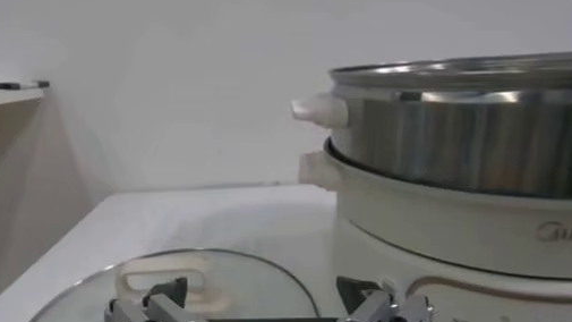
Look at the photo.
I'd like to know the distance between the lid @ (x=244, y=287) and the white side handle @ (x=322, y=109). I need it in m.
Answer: 0.207 meters
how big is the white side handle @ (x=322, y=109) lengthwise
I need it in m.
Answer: 0.046 meters
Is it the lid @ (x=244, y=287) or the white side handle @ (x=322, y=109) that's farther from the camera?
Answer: the lid
